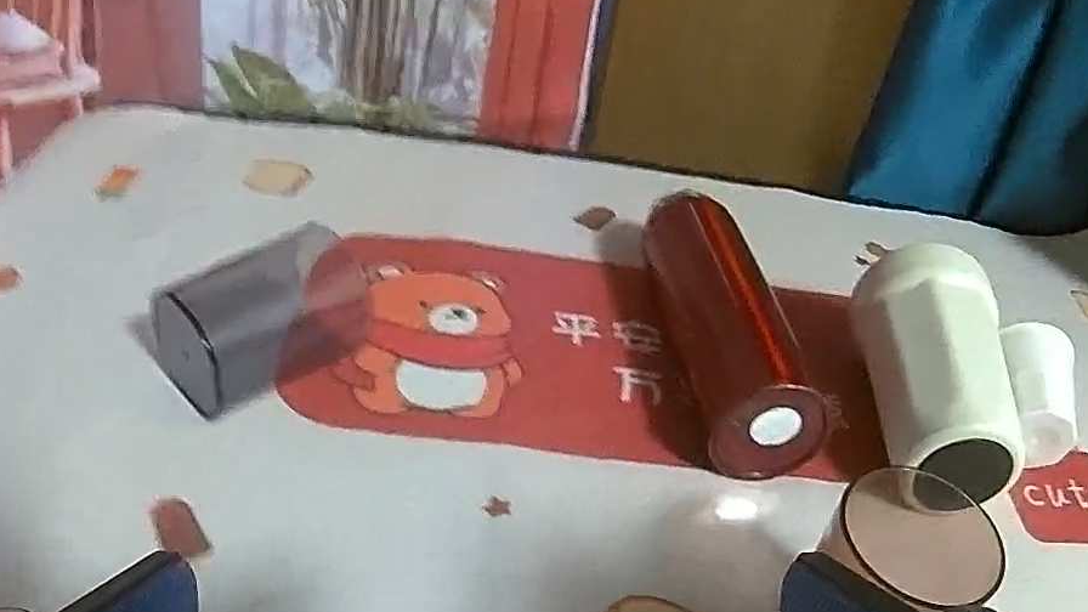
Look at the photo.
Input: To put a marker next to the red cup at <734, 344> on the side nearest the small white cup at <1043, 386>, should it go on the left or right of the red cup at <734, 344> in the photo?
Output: right
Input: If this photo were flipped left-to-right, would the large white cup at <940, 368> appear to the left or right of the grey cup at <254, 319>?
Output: left
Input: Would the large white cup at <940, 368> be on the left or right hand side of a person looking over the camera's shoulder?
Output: right
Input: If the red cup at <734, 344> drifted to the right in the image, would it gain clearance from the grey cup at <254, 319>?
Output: yes
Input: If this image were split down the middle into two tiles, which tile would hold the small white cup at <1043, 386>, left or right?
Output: right
